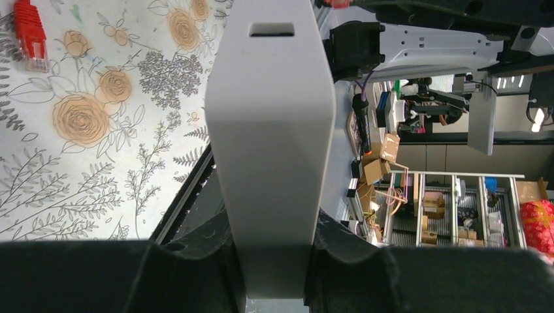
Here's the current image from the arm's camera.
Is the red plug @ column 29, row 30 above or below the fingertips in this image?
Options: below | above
above
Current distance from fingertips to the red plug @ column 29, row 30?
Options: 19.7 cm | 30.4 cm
19.7 cm
